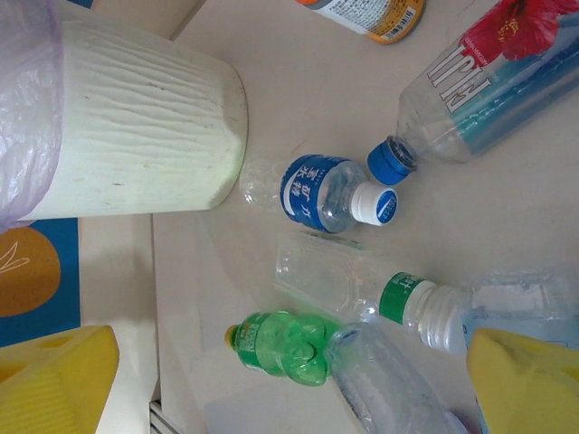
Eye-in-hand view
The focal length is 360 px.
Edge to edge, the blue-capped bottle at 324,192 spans 5.9 cm.
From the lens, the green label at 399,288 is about 23.8 cm away.
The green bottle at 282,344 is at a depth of 31.7 cm.
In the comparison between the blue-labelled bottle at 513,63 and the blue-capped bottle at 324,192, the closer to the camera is the blue-labelled bottle.
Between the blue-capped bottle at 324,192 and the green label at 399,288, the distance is 8.9 cm.
